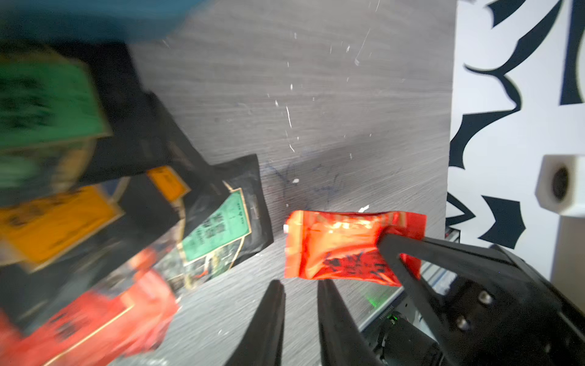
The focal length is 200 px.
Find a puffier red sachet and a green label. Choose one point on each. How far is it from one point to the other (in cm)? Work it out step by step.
Puffier red sachet: pixel (332, 240), depth ≈ 14.8 cm
Green label: pixel (226, 225), depth ≈ 15.8 cm
Difference across the image ≈ 8.0 cm
Depth difference = 15.8 - 14.8 = 1.0 cm
Straight-line distance = √(difference across the image² + depth difference²) = √(8.0² + 1.0²) = 8.1 cm
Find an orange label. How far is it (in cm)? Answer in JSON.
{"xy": [167, 181], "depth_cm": 12.2}
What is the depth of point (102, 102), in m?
0.108
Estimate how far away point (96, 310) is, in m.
0.107
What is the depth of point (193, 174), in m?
0.134
